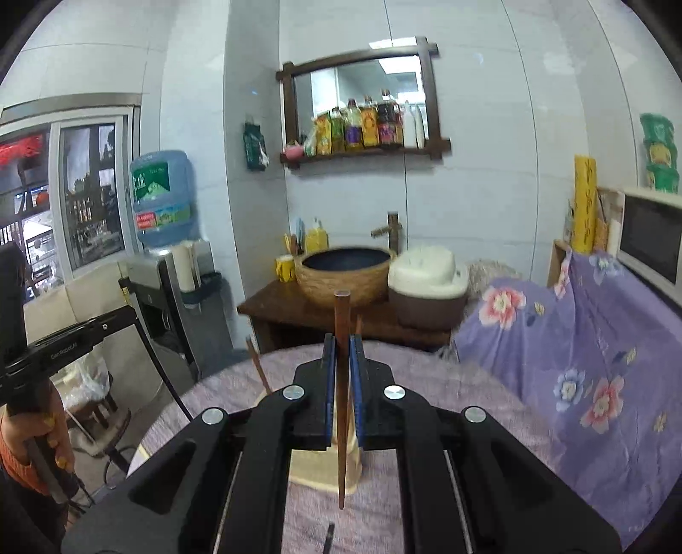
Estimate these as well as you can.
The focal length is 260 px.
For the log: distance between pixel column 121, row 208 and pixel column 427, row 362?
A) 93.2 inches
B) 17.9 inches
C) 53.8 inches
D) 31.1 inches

C)

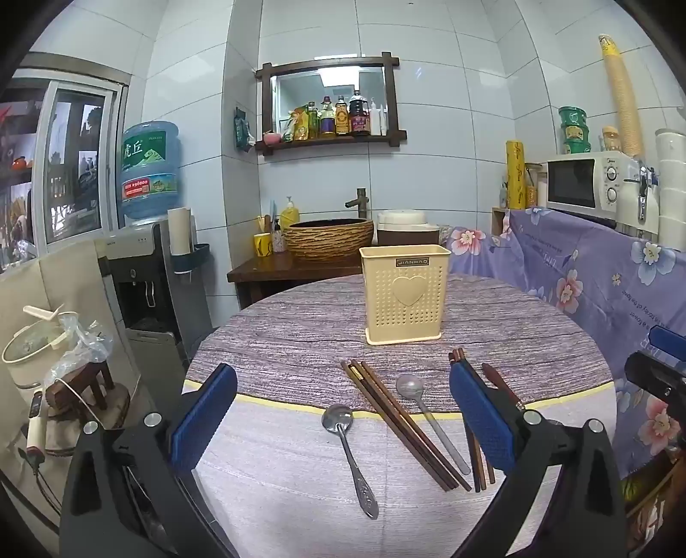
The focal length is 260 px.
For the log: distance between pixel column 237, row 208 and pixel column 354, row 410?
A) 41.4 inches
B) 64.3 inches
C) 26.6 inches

A)

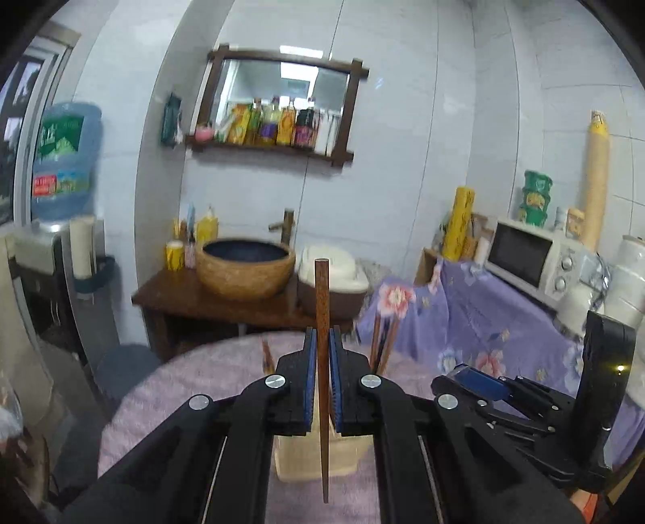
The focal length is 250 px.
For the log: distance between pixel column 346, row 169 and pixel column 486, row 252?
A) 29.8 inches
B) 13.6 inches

A)

